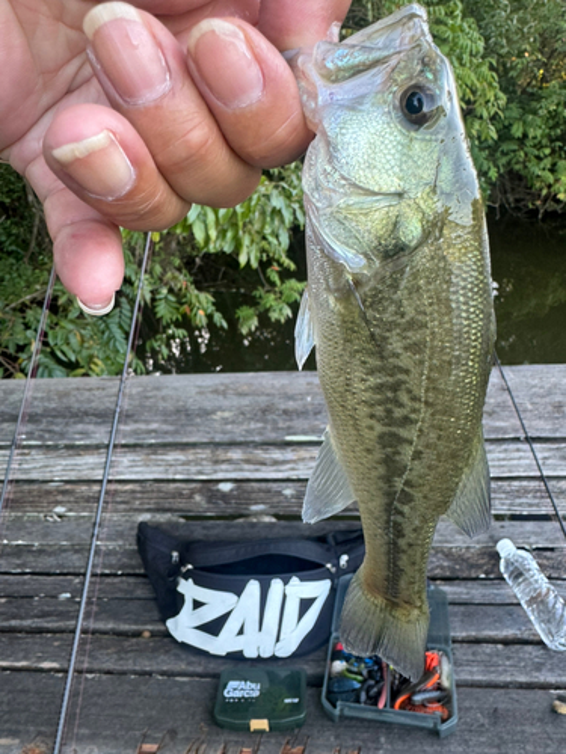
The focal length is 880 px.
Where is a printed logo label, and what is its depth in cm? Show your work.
Position in the image: (249, 617)
Endpoints: (166, 625), (322, 608)
Span in the image = √((322 − 166)² + (625 − 608)²) = 157 px
Physical span ≈ 22.5 cm
Depth = focal length × physical span ÷ span in the image = 880 × 22.5 ÷ 157 = 126.1 cm
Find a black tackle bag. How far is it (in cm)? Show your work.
Position in the image: (249, 591)
Endpoints: (153, 585), (334, 591)
Span in the image = √((334 − 153)² + (591 − 585)²) = 181 px
Physical span ≈ 26.3 cm
Depth = focal length × physical span ÷ span in the image = 880 × 26.3 ÷ 181 = 127.9 cm
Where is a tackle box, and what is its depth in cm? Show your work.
Position in the image: (388, 712)
Endpoints: (375, 721), (435, 587)
Span in the image = √((435 − 375)² + (721 − 587)²) = 147 px
Physical span ≈ 20.6 cm
Depth = focal length × physical span ÷ span in the image = 880 × 20.6 ÷ 147 = 123.3 cm
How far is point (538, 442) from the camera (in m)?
1.610
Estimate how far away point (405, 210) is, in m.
0.881
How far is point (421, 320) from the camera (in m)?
0.879
